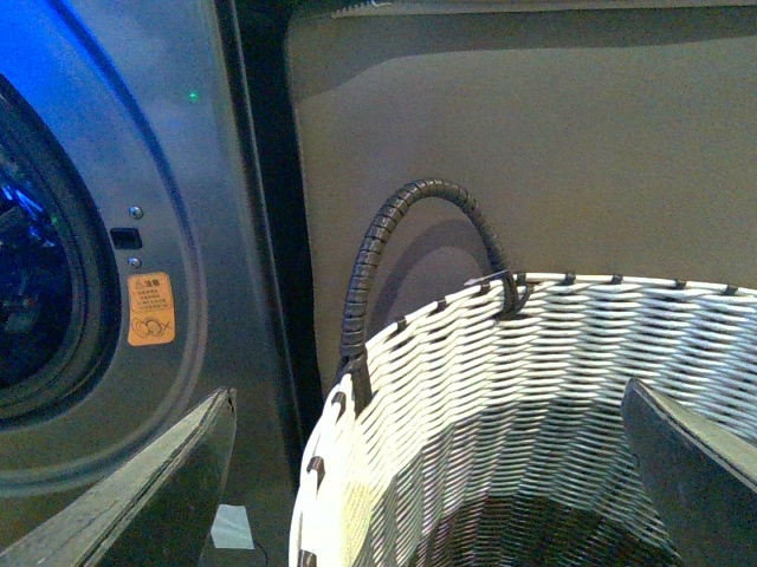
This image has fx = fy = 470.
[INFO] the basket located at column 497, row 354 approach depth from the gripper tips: 0.199 m
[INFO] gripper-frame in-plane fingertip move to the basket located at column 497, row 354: 0.078 m to the right, 0.145 m down
